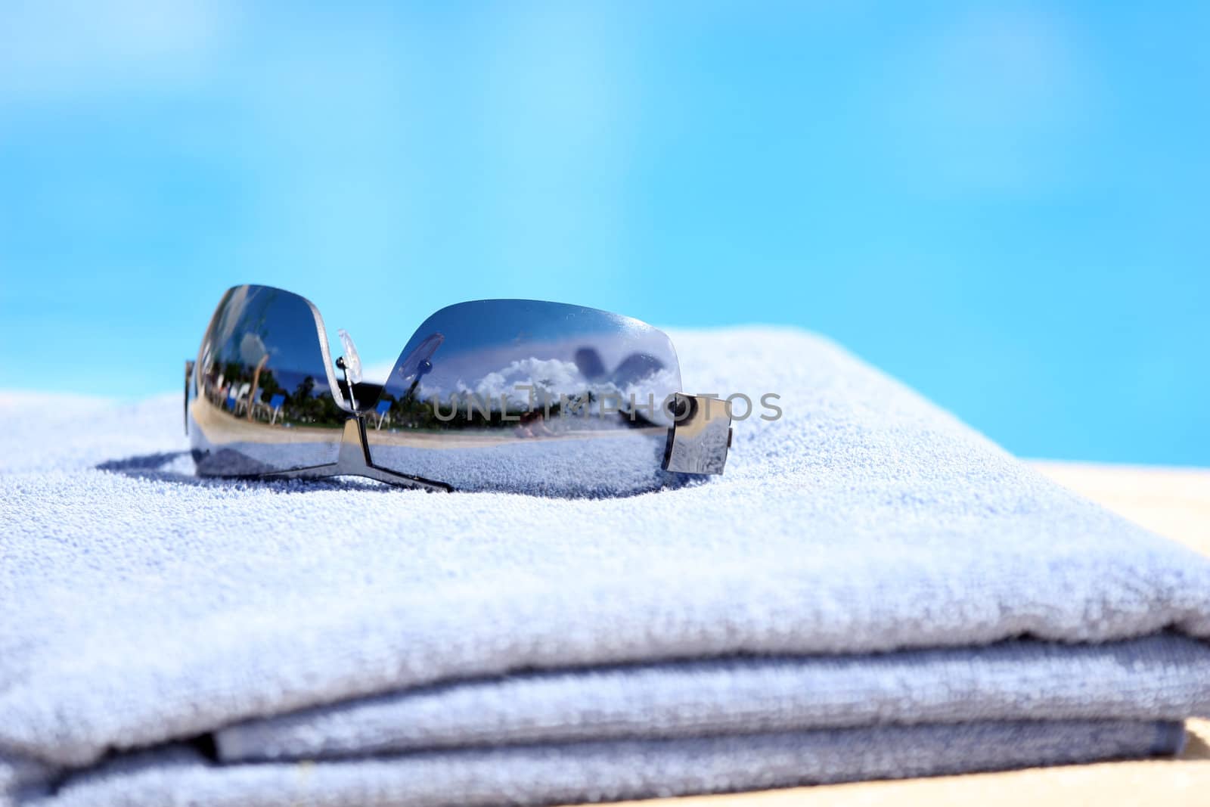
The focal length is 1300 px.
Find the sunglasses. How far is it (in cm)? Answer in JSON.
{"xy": [451, 401], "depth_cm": 28.3}
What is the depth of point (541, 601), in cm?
19.9
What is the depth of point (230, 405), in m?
0.31
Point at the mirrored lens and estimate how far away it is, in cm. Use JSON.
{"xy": [529, 401], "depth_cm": 28.0}
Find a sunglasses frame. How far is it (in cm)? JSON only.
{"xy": [354, 456], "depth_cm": 29.2}
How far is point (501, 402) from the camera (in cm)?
28.1
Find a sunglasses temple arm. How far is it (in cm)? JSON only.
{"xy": [699, 436], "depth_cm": 28.8}
